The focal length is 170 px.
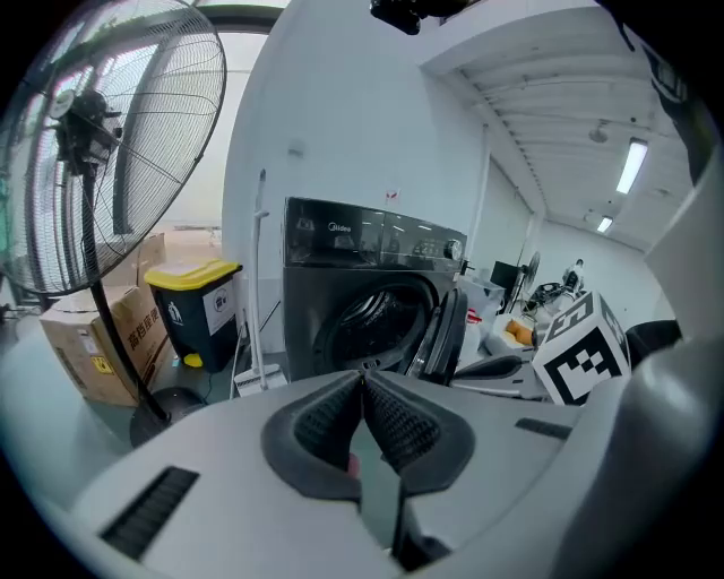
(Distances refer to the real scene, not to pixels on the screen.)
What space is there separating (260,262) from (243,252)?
0.12 meters

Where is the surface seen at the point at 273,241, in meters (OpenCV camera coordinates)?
(-0.540, -0.266, 0.975)

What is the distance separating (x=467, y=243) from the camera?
1930mm

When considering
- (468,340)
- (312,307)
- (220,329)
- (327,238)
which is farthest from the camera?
(468,340)

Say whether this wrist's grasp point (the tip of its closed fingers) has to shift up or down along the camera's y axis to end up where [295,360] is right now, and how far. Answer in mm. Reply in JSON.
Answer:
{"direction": "down", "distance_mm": 155}

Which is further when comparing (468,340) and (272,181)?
(468,340)

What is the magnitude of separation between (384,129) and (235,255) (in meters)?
1.34

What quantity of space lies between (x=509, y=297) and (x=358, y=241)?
3087mm

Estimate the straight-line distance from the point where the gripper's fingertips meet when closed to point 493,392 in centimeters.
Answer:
14.8

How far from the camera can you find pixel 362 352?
655 millimetres

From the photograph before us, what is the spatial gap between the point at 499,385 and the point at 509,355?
1.83 inches

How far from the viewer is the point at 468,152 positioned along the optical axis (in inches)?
56.94

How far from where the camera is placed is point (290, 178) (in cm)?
89.2

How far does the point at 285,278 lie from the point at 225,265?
28.52 inches

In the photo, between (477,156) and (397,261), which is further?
(477,156)

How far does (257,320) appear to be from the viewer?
1.860 ft

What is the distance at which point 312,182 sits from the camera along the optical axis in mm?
960

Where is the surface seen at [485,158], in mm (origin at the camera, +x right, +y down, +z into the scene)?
(1589, -1599, 1592)

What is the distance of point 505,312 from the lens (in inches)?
93.41

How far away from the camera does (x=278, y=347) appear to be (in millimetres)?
1018

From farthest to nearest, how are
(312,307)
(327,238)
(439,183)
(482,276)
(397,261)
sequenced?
(482,276), (439,183), (397,261), (312,307), (327,238)

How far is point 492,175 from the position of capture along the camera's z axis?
2.03m

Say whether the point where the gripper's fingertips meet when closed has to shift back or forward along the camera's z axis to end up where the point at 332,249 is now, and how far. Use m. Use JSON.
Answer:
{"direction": "forward", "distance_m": 0.247}

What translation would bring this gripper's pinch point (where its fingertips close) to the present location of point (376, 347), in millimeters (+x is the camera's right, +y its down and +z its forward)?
(56, 210, 575)

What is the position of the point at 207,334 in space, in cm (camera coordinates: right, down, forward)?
(-76.5, 24.9, 67.0)

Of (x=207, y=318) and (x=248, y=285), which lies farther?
(x=248, y=285)

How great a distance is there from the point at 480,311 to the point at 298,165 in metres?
1.90
